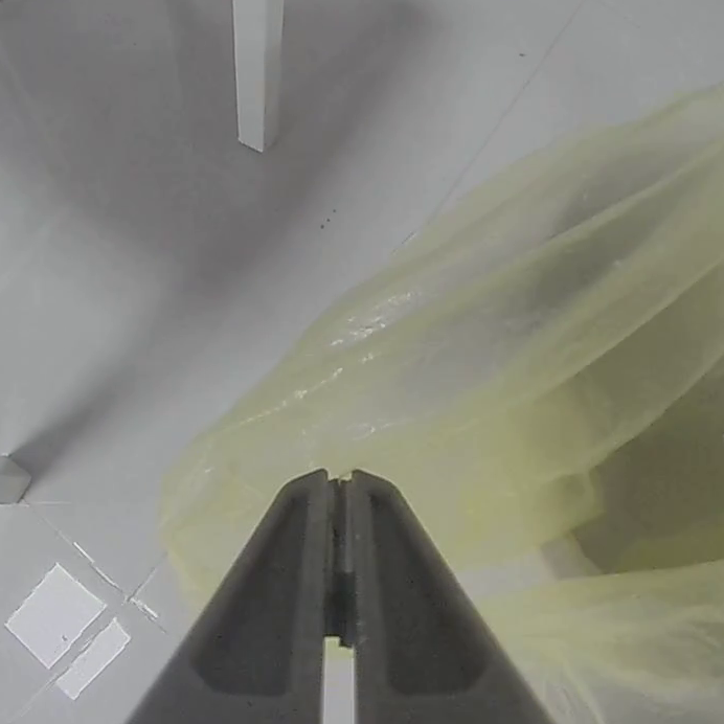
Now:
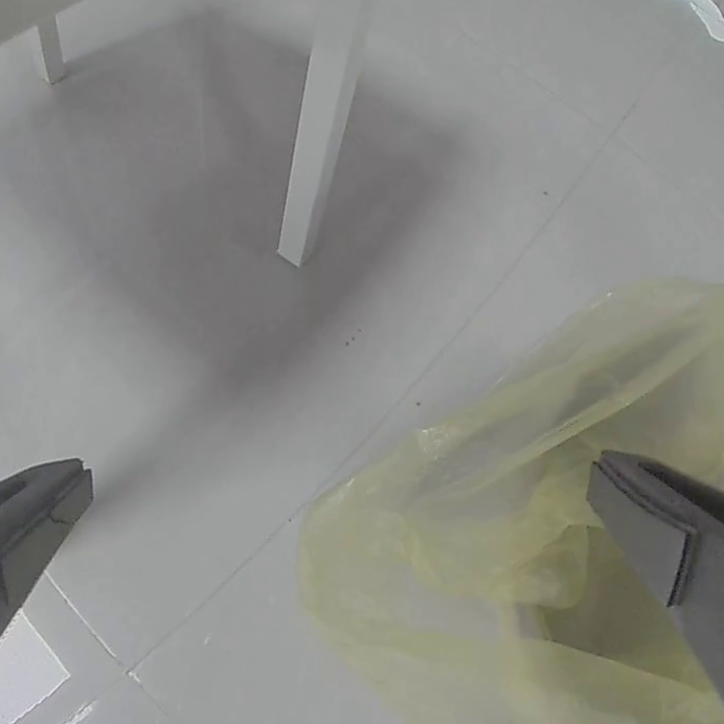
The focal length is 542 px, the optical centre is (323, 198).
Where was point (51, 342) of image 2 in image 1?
[12, 266]
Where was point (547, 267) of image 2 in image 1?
[530, 130]
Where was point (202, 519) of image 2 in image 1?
[187, 428]
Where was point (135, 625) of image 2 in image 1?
[130, 549]
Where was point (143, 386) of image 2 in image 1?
[111, 297]
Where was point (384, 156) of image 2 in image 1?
[344, 33]
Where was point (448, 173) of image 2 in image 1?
[415, 43]
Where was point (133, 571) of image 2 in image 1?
[121, 492]
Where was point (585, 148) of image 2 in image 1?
[559, 9]
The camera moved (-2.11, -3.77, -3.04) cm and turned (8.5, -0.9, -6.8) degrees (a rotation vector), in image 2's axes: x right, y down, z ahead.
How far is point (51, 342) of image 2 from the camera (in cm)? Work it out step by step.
Match in image 1: (12, 266)
Lens distortion: too large to triangulate
Depth by eye ~ 41.4 cm
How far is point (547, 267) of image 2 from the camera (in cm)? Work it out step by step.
Match in image 1: (530, 130)
Lens distortion: too large to triangulate
Depth by eye ~ 54.2 cm
